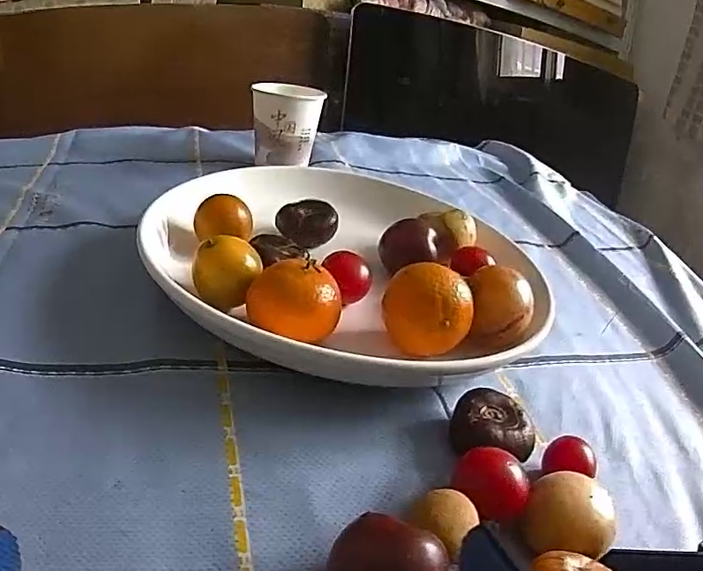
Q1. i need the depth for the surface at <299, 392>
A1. About 252mm.

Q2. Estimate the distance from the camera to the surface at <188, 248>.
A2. About 327mm.

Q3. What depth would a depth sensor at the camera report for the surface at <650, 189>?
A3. About 1560mm.

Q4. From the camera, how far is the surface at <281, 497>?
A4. About 197mm.

